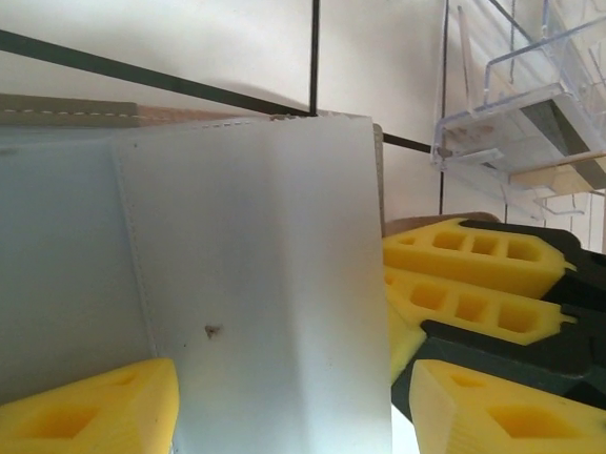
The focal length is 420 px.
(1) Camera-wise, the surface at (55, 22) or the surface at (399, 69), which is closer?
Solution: the surface at (55, 22)
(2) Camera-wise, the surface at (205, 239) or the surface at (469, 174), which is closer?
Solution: the surface at (205, 239)
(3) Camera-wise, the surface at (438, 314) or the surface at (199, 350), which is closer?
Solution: the surface at (199, 350)
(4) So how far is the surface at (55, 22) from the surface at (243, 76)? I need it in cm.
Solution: about 5.0 centimetres
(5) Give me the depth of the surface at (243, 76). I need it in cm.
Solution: about 12.1 centimetres
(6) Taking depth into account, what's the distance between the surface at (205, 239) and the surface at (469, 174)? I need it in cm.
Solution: about 19.3 centimetres
